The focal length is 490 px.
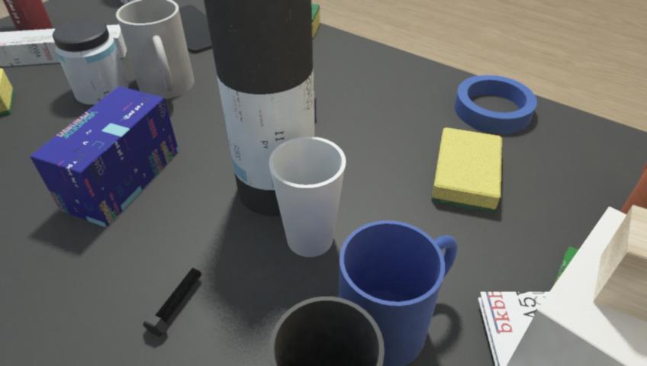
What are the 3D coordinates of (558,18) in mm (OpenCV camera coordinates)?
(1034, -724, 2163)

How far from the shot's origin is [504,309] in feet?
1.383

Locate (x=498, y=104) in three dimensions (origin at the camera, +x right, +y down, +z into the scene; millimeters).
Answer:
(240, -108, 673)

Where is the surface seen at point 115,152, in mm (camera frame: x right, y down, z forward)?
(-211, -31, 498)

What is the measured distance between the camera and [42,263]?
48.3 cm

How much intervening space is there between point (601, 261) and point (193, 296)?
339 mm

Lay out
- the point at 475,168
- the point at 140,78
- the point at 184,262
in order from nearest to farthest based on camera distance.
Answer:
the point at 184,262 < the point at 475,168 < the point at 140,78

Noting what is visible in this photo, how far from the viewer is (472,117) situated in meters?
0.628

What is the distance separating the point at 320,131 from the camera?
63.1cm

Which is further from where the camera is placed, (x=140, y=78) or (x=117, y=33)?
(x=117, y=33)

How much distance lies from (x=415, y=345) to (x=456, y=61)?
1.693m

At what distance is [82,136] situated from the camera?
0.498 metres

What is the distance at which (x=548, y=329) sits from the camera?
1.083ft

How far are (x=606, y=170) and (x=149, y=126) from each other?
52.7 cm

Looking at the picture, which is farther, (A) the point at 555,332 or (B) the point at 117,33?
(B) the point at 117,33

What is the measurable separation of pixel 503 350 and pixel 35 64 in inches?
29.78

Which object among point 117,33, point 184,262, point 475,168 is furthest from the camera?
point 117,33

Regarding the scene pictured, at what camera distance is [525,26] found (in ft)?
6.934

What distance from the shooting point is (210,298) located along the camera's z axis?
454 millimetres

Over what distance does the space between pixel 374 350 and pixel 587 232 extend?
30.6cm

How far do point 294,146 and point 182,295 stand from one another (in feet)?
0.554

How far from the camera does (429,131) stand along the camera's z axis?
63.0cm
